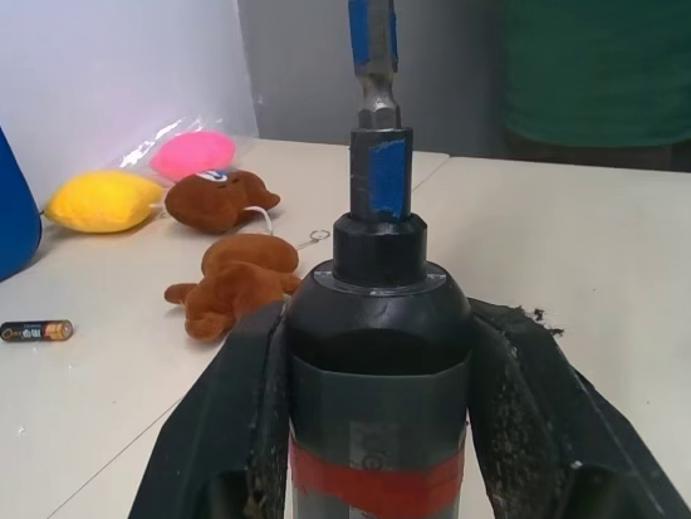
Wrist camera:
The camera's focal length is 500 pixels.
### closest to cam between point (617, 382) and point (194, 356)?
point (617, 382)

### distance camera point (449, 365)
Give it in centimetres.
around 7.9 cm

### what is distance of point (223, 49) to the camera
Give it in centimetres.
around 83.3 cm

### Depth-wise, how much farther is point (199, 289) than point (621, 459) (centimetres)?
around 26.8 cm

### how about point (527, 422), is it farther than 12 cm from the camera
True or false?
false

